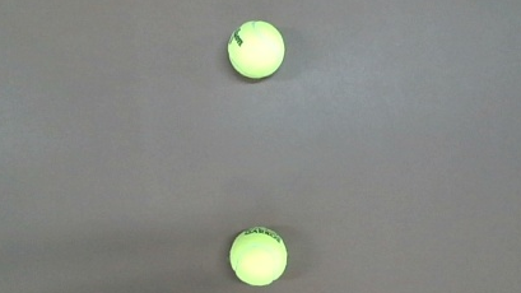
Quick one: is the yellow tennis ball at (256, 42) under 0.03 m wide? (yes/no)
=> no
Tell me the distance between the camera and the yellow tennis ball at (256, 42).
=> Looks like 0.564 m.
